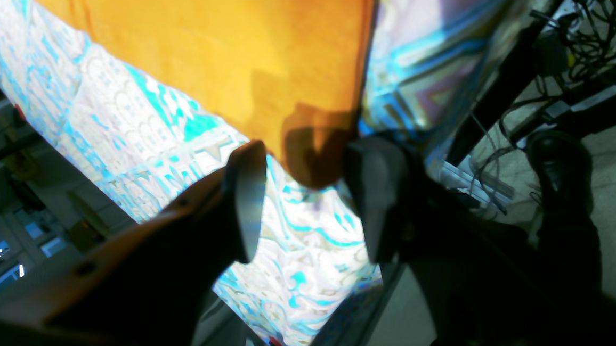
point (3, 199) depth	2419 mm.
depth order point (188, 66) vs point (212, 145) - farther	Point (212, 145).
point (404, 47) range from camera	84 mm.
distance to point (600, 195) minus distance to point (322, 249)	534 mm.
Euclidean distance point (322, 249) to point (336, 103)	99 mm.
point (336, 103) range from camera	109 mm.
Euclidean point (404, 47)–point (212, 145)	146 mm.
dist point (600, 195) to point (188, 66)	1007 mm.
